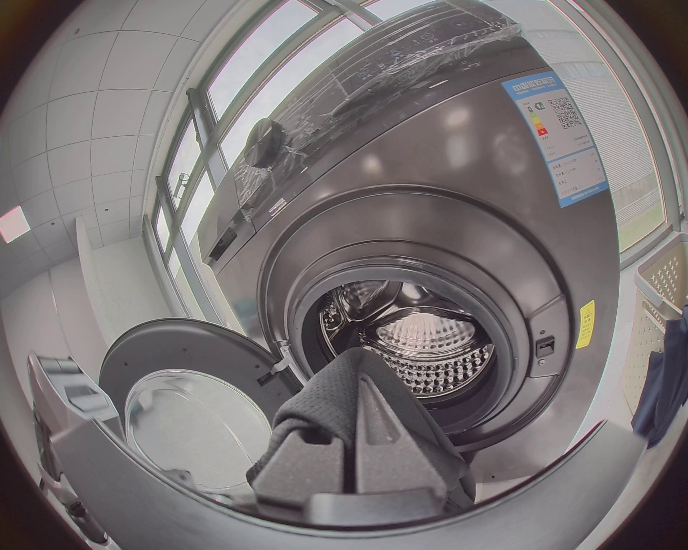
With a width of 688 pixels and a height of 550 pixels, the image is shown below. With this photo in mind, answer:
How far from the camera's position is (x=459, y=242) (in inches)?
5.72

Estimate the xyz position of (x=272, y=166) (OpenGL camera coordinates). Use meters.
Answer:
(-0.081, 0.122, -0.184)

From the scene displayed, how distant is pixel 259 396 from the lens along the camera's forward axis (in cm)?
27.7

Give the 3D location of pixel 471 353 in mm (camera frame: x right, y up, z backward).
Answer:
(338, -211, -413)

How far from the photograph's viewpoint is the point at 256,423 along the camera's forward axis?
25.7 cm

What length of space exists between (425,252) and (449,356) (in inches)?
17.46

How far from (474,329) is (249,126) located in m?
1.781

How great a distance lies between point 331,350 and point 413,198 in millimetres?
327

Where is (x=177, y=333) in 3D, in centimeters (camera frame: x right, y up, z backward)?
(-27.5, -9.6, -23.3)

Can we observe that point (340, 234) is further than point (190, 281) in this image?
No

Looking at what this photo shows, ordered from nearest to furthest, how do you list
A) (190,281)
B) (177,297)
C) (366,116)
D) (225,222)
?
(366,116)
(225,222)
(190,281)
(177,297)

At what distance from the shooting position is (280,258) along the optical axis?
246 millimetres

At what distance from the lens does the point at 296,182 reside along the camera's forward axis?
184mm

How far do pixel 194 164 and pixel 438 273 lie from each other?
7.648 ft

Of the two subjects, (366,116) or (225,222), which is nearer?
(366,116)

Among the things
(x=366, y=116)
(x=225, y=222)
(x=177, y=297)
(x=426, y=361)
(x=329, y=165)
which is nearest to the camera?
(x=366, y=116)

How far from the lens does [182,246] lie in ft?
6.881

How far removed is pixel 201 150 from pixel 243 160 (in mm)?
1724

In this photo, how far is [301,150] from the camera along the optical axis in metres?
0.164

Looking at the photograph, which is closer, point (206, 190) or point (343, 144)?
point (343, 144)

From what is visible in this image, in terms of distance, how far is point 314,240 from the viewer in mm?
213

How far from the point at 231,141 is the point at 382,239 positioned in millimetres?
1759

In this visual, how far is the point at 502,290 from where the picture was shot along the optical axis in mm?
139
